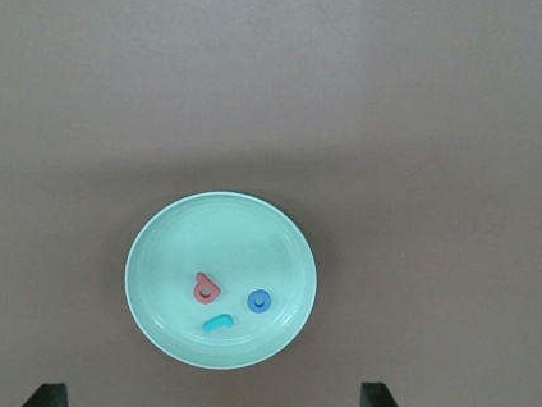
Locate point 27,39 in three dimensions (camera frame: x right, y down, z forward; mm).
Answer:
(-234, -158, 464)

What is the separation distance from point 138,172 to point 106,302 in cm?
15.2

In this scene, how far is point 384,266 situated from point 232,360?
7.65 inches

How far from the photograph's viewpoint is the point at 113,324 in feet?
1.778

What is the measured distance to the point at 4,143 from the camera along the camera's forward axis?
1.594ft

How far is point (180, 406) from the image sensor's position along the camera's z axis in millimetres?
573

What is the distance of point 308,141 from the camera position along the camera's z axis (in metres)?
0.507

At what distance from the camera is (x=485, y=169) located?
526 millimetres

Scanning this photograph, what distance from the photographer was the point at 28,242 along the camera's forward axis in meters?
0.512

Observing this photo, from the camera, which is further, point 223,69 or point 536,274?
point 536,274

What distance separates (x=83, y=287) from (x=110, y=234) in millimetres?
69

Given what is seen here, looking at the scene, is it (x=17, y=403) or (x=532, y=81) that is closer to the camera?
(x=532, y=81)

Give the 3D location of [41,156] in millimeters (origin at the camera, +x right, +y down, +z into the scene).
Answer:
(-233, -47, 491)

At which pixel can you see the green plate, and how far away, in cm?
(175, 257), 52.3 cm

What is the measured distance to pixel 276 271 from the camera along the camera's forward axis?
0.533 metres

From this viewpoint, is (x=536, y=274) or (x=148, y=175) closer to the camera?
(x=148, y=175)

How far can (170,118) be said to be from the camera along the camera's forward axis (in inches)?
19.34

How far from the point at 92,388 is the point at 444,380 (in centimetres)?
41.0
